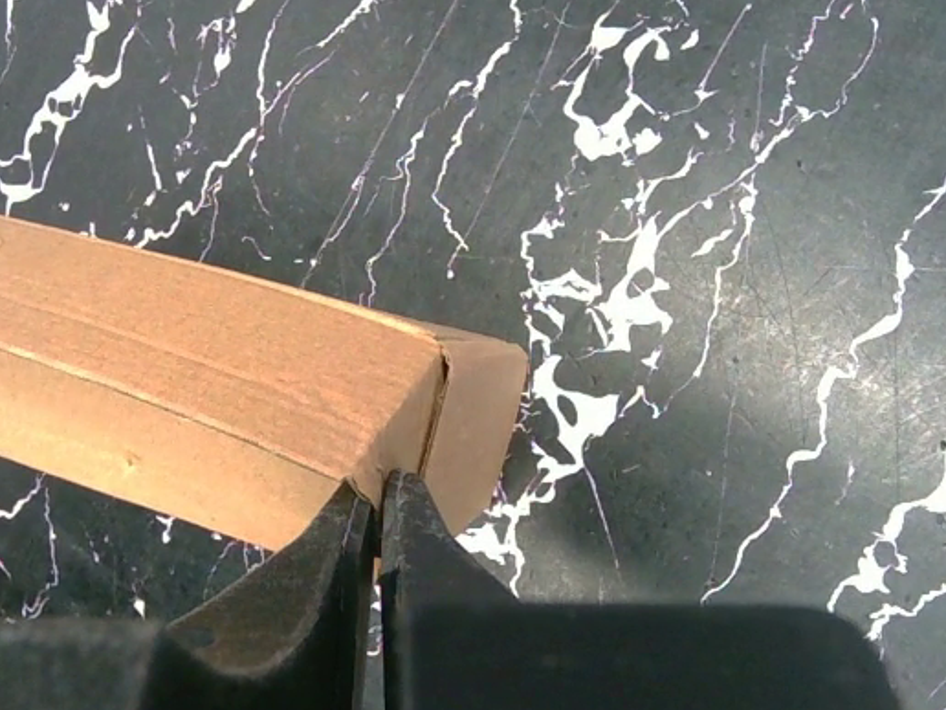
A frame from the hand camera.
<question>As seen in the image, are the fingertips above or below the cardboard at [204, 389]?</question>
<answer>below</answer>
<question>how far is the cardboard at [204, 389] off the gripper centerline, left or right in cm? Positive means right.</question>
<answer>-3.2</answer>
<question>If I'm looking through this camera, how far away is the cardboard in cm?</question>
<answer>14.9</answer>
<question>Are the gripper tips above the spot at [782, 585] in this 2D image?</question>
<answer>yes</answer>
